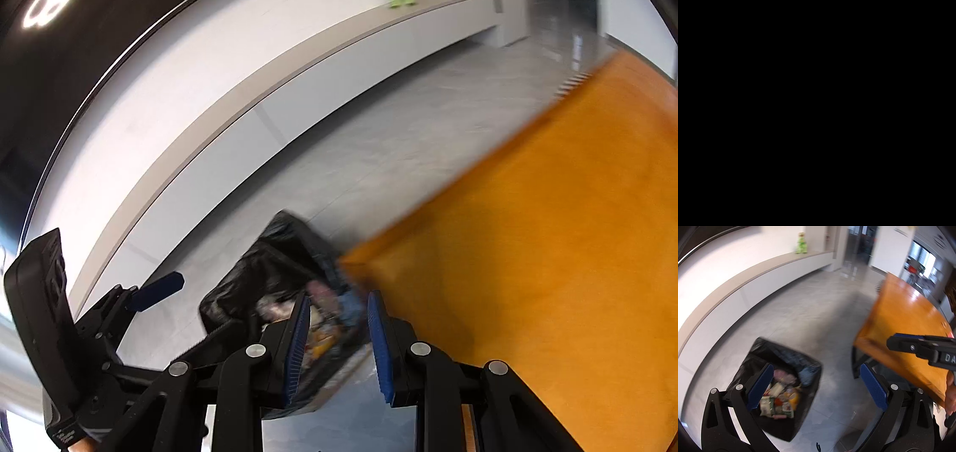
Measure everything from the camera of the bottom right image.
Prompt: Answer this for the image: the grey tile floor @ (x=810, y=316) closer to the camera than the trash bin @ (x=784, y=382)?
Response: no

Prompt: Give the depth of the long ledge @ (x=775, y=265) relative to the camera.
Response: I'd estimate 62.0 cm.

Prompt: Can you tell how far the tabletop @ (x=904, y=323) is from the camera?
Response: Its depth is about 23.3 cm.

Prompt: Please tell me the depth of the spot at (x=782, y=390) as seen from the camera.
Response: I'd estimate 48.8 cm.

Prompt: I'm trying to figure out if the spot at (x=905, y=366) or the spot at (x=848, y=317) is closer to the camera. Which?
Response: The spot at (x=905, y=366).

